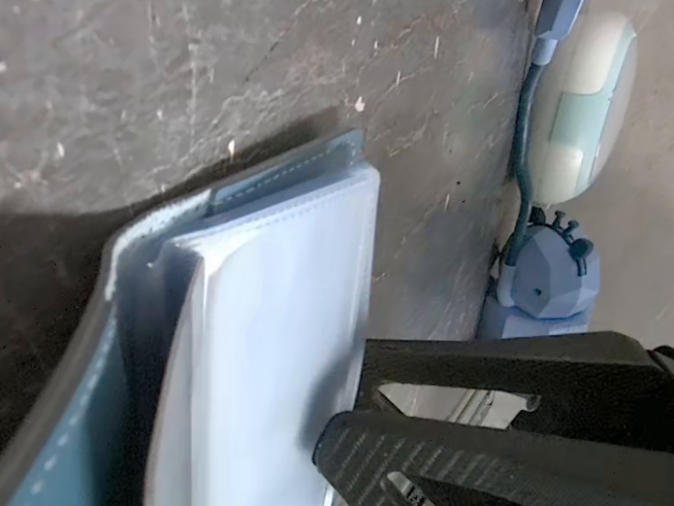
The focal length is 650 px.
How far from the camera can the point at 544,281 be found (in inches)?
16.81

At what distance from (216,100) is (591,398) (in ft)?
0.413

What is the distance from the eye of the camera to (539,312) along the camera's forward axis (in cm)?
43.2

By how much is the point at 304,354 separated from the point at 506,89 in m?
0.236

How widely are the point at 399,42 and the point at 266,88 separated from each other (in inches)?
2.84

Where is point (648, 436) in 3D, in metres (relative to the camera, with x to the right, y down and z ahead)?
(0.074, 0.044, 0.184)

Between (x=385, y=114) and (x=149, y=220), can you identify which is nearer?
(x=149, y=220)

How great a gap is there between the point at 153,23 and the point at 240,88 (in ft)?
0.092

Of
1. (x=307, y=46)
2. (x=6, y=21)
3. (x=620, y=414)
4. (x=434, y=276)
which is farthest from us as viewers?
(x=434, y=276)

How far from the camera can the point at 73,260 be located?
0.086m

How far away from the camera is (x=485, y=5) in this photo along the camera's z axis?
0.266 m

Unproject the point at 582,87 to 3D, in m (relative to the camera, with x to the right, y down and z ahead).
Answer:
(0.117, -0.075, 0.384)

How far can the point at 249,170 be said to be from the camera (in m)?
0.126

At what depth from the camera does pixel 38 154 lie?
7.6 cm

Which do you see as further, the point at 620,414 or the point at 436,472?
the point at 620,414

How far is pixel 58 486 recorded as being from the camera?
6.9 cm

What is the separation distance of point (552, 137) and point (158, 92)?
325 millimetres

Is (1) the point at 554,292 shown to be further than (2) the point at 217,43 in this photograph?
Yes

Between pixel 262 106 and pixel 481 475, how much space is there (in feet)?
0.270

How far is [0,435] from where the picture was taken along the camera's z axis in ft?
0.258

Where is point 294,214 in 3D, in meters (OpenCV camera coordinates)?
(-0.009, -0.007, 0.124)

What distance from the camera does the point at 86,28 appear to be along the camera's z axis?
80 millimetres

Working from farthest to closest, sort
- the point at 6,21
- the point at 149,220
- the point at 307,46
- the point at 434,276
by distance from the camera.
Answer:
1. the point at 434,276
2. the point at 307,46
3. the point at 149,220
4. the point at 6,21
